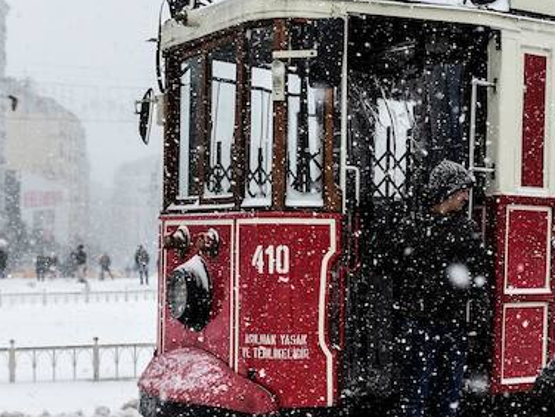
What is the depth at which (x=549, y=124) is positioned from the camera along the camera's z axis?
667 centimetres

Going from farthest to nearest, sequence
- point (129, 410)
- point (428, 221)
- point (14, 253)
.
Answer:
point (14, 253) → point (129, 410) → point (428, 221)

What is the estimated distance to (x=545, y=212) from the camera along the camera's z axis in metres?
6.63

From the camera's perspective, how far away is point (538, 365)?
663cm

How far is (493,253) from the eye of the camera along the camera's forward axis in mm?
6488

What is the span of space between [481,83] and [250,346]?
2.26m

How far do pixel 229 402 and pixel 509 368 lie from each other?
1869 millimetres

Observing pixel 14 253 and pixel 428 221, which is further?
pixel 14 253

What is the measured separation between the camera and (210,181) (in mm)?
6984

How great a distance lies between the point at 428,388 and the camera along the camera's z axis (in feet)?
20.5

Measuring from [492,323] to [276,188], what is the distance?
1.68 m

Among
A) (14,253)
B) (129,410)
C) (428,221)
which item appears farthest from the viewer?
(14,253)

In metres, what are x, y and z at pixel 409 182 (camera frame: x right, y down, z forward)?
(0.90, -0.18, 6.75)

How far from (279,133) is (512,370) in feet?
7.23

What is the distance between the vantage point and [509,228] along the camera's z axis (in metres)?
6.50

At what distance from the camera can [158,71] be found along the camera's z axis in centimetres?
753

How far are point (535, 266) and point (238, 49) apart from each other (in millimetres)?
2450

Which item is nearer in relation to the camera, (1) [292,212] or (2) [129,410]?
(1) [292,212]

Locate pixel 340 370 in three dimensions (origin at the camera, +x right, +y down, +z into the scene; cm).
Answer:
(40, 102, 626)

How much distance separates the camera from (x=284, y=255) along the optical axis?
20.5 ft

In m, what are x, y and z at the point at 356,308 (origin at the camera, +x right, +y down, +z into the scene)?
(0.51, 0.65, 6.43)

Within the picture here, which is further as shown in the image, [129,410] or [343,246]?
[129,410]

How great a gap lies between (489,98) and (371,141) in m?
0.85
